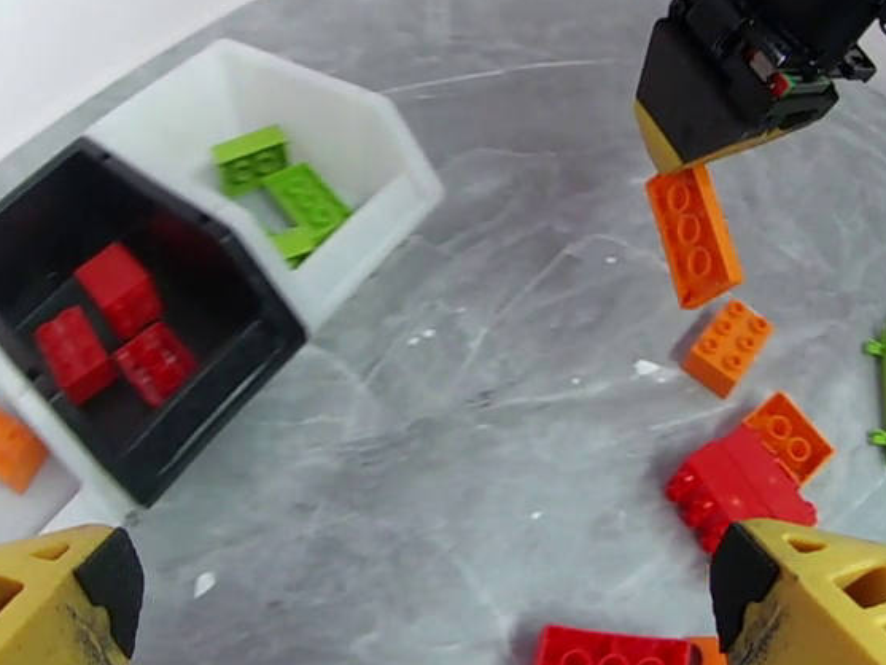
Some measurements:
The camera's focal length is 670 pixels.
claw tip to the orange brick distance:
8.7 inches
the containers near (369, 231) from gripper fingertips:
10.8 inches
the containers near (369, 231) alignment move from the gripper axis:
1.3 inches left, then 2.9 inches down
